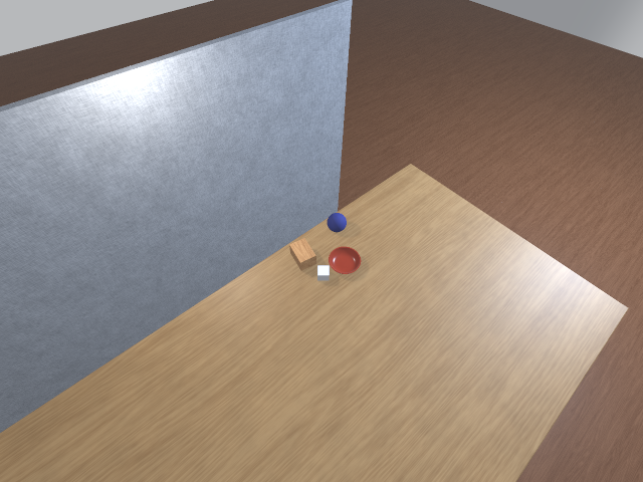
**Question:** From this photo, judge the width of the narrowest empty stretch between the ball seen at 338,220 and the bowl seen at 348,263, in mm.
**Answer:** 52

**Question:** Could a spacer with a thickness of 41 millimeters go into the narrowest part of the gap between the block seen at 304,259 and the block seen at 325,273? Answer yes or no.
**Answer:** no

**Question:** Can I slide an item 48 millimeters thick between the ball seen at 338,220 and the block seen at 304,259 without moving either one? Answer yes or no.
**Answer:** yes

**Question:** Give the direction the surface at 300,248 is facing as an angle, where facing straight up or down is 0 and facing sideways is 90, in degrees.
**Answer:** 0

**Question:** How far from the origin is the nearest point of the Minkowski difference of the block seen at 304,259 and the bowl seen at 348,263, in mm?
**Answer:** 33

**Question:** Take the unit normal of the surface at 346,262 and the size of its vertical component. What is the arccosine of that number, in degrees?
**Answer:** 1

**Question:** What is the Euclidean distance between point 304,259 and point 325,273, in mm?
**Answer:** 64

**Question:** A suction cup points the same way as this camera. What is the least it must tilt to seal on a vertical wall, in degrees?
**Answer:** 54

